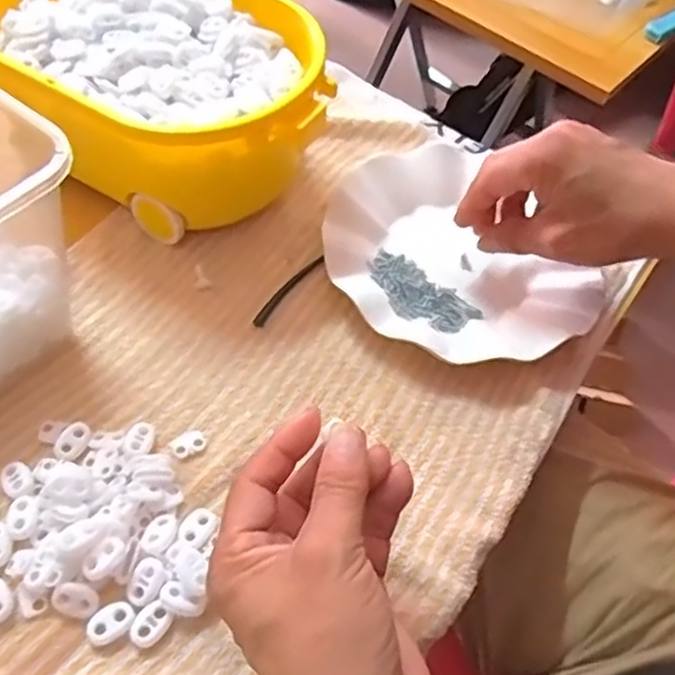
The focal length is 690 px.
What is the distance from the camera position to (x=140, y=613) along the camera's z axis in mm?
328

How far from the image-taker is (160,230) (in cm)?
45.2

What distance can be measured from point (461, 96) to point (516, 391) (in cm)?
91.1

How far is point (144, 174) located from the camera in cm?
41.4

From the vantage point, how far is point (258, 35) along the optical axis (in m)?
0.454

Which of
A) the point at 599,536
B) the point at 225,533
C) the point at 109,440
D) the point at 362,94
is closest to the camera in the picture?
the point at 225,533

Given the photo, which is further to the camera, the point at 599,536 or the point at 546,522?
the point at 546,522

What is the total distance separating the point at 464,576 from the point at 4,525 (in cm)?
23.5

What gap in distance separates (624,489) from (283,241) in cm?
27.8

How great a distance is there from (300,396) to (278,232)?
132mm

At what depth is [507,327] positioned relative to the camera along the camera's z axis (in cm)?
43.8

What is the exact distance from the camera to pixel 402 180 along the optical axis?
0.501 m

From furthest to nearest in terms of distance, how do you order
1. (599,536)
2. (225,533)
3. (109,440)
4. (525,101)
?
(525,101), (599,536), (109,440), (225,533)

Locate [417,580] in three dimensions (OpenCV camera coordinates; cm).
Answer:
(4.0, 12.1, 34.9)

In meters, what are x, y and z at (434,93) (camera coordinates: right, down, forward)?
(0.188, -0.472, 1.325)

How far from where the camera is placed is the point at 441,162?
507mm

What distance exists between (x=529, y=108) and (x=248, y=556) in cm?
103.3

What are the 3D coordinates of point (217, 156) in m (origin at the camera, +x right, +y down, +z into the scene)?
(-0.071, -0.106, 0.398)

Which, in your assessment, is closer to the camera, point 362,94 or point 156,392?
point 156,392

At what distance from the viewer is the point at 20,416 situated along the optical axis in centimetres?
38.6

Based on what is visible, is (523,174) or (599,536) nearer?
(523,174)

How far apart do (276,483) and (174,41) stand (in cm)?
30.3

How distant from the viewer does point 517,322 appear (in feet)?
1.451
